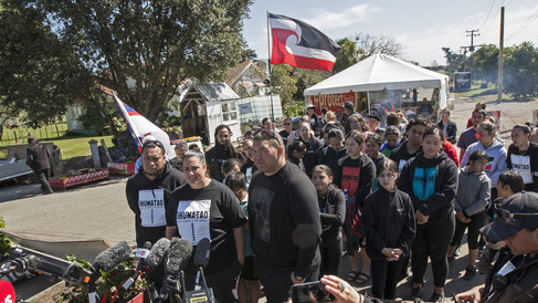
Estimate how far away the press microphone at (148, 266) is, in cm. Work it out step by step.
Edge pixels: (164, 237), (155, 287)
Real size across the line of sight ≈ 29.2 cm
Apparent size = √((164 - 155)² + (287 - 237)²) = 51 px
Focal length ≈ 390 px
Depth = focal length · real size / apparent size = 390 · 29.2 / 51 = 223.3 cm
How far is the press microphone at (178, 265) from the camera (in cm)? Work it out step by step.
Edge pixels: (174, 237), (166, 299)
Real size across the line of sight ≈ 34.2 cm
Apparent size = √((174 - 166)² + (299 - 237)²) = 63 px
Depth = focal length · real size / apparent size = 390 · 34.2 / 63 = 211.7 cm
